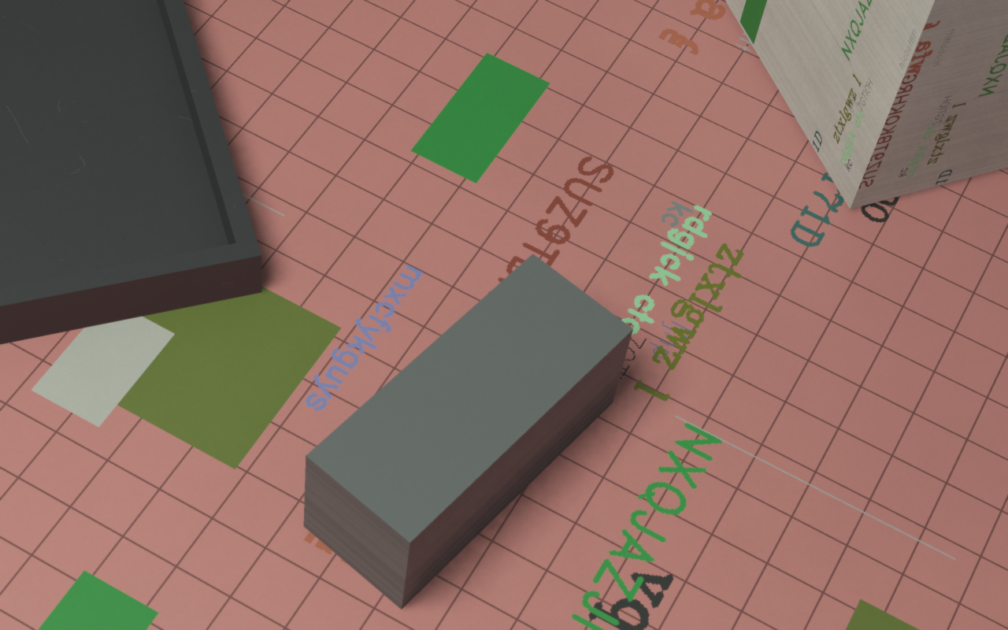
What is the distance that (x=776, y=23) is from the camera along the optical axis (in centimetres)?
42.6

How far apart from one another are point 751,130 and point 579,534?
111 millimetres

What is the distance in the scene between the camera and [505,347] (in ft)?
1.164

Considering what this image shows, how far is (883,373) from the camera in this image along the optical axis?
39.2 cm

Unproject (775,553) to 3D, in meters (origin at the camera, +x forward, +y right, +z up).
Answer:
(0.366, 0.052, -0.046)

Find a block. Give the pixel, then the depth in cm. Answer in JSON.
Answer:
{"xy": [464, 429], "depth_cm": 34.4}

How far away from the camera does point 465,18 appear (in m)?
0.437

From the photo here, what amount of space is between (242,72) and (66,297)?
0.077 meters

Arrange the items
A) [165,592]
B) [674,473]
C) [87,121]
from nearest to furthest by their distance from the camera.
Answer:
[165,592]
[674,473]
[87,121]

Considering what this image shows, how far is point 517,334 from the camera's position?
35.7 centimetres

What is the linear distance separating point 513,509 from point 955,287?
0.366ft

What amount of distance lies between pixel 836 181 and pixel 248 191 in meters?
0.127

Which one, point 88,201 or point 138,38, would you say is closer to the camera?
point 88,201

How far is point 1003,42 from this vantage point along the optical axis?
384 mm

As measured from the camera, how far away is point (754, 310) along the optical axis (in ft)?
1.306

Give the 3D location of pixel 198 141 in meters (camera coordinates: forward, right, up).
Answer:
(0.404, -0.064, 0.037)

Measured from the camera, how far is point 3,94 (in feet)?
1.334

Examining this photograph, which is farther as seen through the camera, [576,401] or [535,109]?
[535,109]
